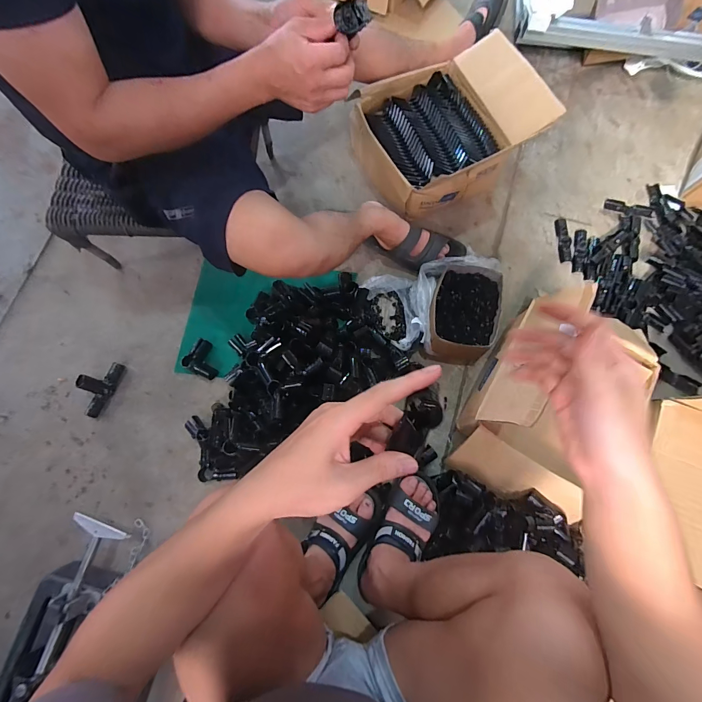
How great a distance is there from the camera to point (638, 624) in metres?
0.280

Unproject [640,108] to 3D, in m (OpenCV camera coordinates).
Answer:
(0.878, -0.734, 1.042)

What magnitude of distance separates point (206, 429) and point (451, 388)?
570mm

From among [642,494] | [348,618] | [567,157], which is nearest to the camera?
[642,494]

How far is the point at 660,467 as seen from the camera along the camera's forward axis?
2.116 feet

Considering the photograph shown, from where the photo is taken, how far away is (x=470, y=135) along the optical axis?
896 mm

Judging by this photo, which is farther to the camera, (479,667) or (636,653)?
(479,667)

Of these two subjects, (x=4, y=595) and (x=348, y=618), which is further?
(x=4, y=595)

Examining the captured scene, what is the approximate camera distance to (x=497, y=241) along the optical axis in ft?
3.055

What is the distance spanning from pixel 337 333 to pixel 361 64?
2.228ft

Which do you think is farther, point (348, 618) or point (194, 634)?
point (348, 618)

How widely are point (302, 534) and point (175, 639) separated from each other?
458mm

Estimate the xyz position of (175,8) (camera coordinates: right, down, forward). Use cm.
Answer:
(-28.9, -56.4, 56.5)

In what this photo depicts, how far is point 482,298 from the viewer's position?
828mm

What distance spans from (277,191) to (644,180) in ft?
3.383

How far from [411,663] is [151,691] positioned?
568 millimetres

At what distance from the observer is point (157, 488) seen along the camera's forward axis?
0.773m

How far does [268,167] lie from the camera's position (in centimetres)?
98.7

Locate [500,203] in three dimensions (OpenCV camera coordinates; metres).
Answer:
(0.418, -0.414, 0.961)

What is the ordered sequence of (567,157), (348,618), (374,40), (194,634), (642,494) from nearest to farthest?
(642,494), (194,634), (348,618), (374,40), (567,157)

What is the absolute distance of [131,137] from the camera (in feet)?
1.544

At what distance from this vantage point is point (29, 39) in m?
0.368
